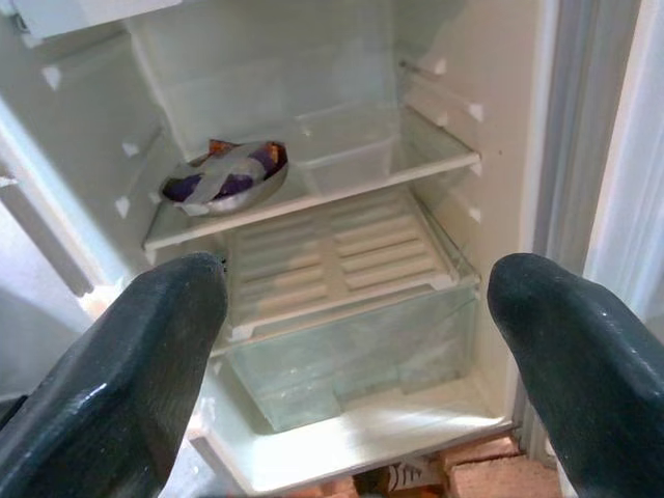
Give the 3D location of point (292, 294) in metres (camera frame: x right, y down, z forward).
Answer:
(-0.059, 0.064, 0.590)

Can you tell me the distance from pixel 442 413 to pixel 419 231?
11.47 inches

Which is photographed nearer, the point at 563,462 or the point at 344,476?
the point at 563,462

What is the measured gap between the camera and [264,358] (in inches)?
23.25

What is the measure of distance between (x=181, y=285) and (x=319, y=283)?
52.2 centimetres

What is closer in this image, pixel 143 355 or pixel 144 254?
pixel 143 355

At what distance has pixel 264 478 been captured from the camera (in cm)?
64.3

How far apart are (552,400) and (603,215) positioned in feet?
0.968

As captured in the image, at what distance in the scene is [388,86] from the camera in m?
0.668

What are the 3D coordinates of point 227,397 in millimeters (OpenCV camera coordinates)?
(-152, 213, 600)

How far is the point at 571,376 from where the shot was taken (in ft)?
0.237

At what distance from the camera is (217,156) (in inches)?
21.44

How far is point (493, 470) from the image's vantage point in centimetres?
64.0

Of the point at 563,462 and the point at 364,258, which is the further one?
the point at 364,258

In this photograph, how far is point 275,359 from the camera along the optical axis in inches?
23.50

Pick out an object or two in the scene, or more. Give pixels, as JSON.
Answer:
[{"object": "clear crisper drawer", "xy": [353, 354]}]

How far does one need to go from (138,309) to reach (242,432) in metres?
0.631

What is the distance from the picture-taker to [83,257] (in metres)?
0.366
